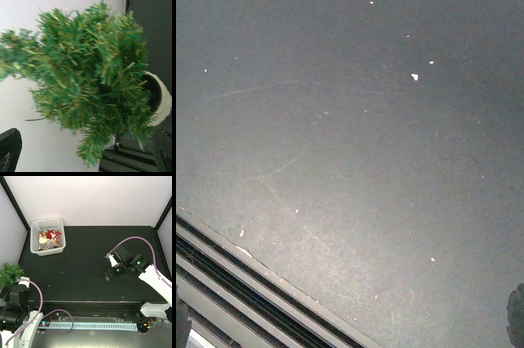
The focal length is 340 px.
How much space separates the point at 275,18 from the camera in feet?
1.094

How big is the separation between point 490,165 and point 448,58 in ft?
0.322

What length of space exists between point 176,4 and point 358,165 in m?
0.260

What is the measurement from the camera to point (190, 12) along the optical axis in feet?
1.159

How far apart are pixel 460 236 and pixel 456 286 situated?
0.141ft

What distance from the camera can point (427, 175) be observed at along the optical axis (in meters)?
0.300

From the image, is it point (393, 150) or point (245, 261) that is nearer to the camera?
point (393, 150)

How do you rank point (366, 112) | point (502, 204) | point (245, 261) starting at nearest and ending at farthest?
1. point (502, 204)
2. point (366, 112)
3. point (245, 261)

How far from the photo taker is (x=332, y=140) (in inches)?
12.55

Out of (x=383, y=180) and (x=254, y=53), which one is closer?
(x=383, y=180)

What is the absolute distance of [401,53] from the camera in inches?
12.10

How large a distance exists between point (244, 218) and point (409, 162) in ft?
0.556

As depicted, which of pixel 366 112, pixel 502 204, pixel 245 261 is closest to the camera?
pixel 502 204

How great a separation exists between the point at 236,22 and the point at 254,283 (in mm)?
262

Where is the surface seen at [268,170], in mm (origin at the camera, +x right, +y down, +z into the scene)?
(-79, -3, 331)

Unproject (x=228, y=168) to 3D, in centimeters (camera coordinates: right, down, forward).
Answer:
(-12.2, -0.5, 34.1)

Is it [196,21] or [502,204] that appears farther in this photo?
[196,21]

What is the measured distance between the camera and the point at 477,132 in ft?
0.961

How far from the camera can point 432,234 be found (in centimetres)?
29.8

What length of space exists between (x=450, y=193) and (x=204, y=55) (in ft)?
0.911

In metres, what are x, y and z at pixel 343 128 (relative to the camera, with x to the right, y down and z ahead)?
(-0.007, -0.042, 0.317)

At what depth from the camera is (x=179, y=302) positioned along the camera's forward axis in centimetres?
8.9

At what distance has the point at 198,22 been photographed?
0.351 metres
